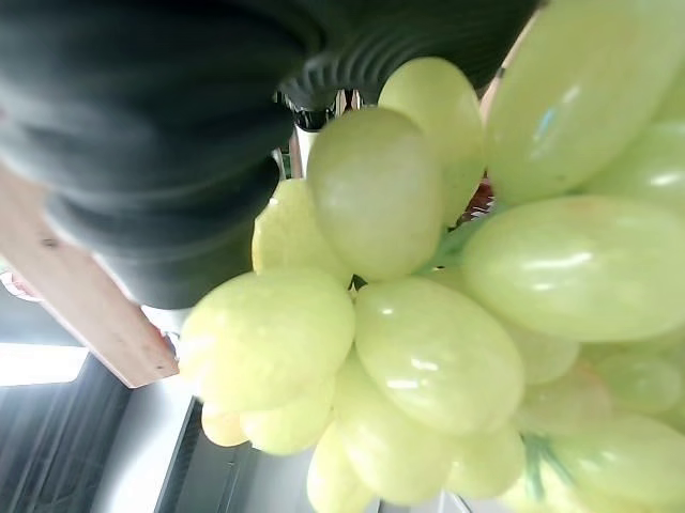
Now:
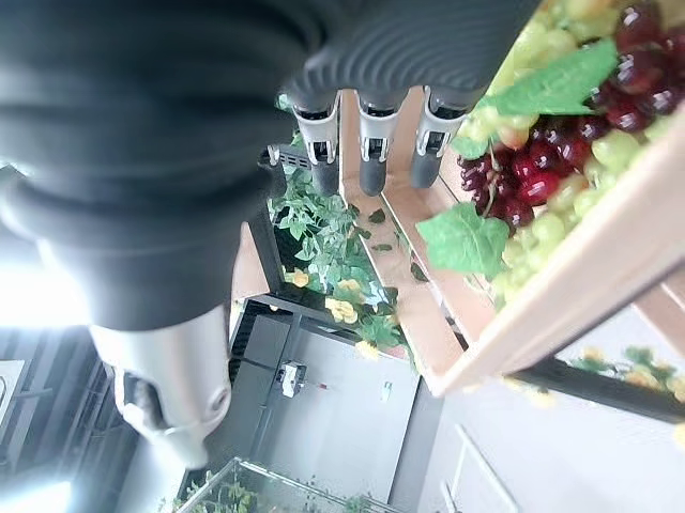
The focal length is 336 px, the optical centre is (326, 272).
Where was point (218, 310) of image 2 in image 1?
moved
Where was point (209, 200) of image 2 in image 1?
on the gripper
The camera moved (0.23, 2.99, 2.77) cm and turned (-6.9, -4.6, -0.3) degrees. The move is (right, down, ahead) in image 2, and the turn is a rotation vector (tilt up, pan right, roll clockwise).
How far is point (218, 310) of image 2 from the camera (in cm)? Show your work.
In image 1: it moved, so can't triangulate
Depth by eye ~ 8.2 cm
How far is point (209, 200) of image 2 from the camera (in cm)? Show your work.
In image 1: it moves with the camera, so can't triangulate
Depth by eye ~ 6.0 cm
